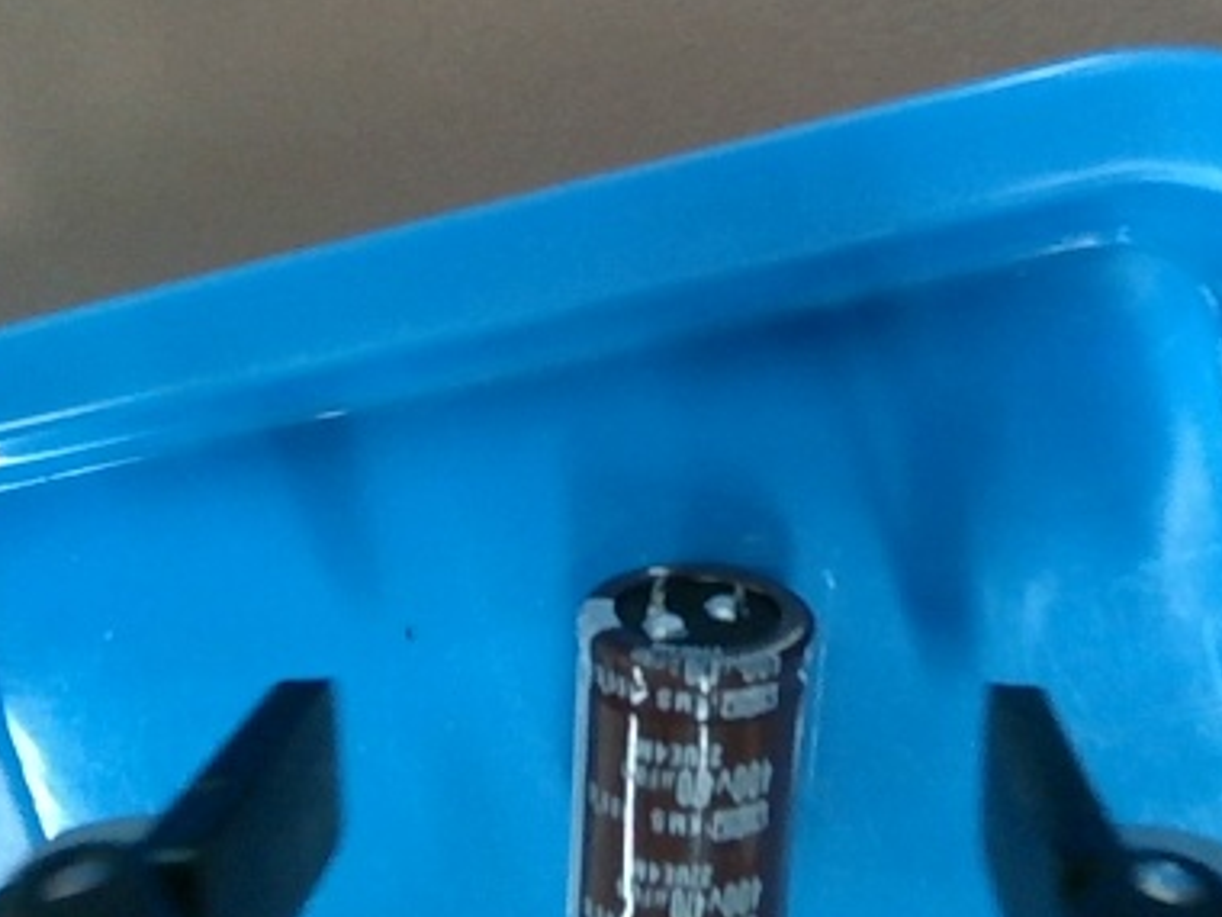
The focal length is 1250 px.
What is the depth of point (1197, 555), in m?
0.162
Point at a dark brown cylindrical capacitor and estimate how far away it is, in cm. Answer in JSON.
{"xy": [696, 651], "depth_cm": 14.9}
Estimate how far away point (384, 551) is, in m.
0.182
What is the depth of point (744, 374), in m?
0.168
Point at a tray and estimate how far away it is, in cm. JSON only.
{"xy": [1101, 371], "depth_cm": 16.0}
